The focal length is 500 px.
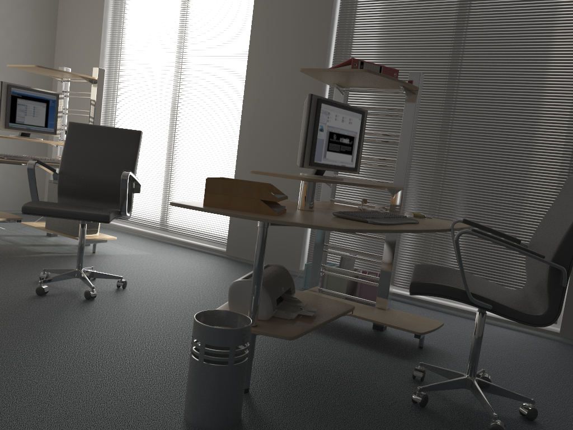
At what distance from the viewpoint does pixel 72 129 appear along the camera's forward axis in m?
3.32

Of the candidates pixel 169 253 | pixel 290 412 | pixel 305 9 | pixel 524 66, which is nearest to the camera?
pixel 290 412

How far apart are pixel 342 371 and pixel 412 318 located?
741mm

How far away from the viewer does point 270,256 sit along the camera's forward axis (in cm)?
444

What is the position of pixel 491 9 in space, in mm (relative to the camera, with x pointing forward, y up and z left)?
(3538, 1466, -1458)

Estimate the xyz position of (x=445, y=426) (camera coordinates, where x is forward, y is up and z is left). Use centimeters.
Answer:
(195, -83, -62)

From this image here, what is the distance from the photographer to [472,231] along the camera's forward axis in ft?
6.10

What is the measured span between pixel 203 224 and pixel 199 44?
1785 mm

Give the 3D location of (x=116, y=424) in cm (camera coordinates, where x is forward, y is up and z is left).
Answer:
(168, -71, 58)

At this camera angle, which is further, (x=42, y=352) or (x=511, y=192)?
(x=511, y=192)

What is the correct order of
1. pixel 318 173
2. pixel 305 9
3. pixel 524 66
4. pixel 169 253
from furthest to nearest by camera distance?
pixel 169 253, pixel 305 9, pixel 524 66, pixel 318 173

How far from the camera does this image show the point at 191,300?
3.20 m

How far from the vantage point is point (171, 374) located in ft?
6.92

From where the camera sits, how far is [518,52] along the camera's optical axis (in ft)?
11.4

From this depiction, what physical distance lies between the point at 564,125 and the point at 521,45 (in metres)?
0.63

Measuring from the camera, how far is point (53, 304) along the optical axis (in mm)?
2793

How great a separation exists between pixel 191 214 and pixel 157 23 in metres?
2.04

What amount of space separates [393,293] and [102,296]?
2.14 m

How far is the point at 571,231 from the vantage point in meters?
1.81

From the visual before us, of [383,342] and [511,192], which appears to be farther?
[511,192]

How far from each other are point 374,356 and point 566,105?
7.09ft

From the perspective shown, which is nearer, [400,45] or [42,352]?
[42,352]

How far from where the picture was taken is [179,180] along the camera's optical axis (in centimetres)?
505
